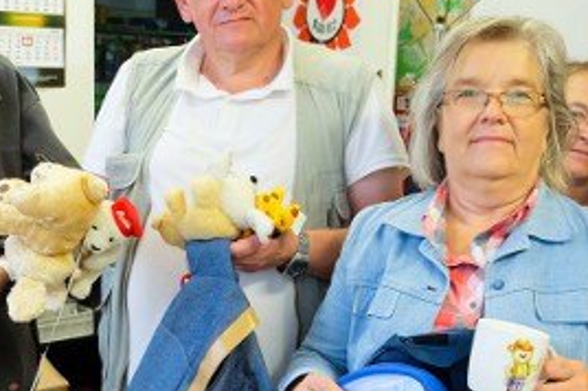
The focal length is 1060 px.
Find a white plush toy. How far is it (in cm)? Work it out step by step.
Position in the image: (42, 233)
Edge pixels: (20, 319), (58, 165)
Size in the image = sqrt((58 - 20)**2 + (319 - 165)**2) = 159 px
Actual size ~ 20.5 cm
Distance = focal length * actual size / size in the image = 1060 * 20.5 / 159 = 136.7 cm
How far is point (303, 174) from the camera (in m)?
1.576
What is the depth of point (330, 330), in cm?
138.2
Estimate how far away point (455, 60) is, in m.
1.337
